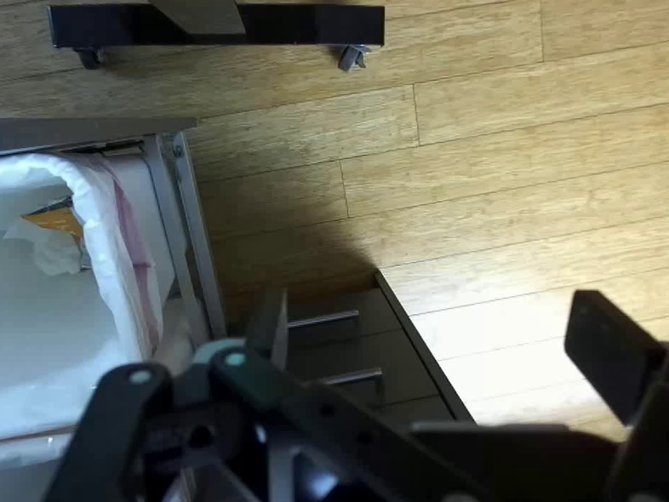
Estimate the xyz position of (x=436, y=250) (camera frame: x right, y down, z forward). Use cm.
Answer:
(24.4, -0.1, 126.4)

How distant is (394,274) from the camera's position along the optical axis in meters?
1.27

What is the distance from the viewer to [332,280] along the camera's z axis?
1259mm

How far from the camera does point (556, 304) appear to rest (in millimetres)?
1335

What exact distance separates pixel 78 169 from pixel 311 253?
2.593 ft

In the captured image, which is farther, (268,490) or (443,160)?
(443,160)

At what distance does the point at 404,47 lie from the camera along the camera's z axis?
1.14 metres

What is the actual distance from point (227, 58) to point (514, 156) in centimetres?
68.1

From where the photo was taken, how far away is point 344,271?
1255 mm

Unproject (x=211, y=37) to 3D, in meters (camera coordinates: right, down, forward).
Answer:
(-0.231, -0.402, 0.988)

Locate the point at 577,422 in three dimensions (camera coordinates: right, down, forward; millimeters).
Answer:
(659, 466, 1433)

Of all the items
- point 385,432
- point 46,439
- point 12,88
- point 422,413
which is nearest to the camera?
point 385,432

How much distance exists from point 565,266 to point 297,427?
1.35 metres

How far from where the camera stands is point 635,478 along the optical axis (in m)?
0.07

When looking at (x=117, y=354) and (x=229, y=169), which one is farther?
(x=229, y=169)

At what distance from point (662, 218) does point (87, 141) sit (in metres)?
1.33

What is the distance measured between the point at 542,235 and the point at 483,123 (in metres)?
0.31

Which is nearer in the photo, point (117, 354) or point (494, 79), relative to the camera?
point (117, 354)

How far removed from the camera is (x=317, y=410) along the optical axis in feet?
0.30

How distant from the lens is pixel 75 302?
0.82 meters

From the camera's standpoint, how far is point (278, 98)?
44.81 inches

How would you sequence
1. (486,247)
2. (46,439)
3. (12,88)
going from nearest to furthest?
(46,439) < (12,88) < (486,247)

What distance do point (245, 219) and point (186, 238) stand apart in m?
0.23
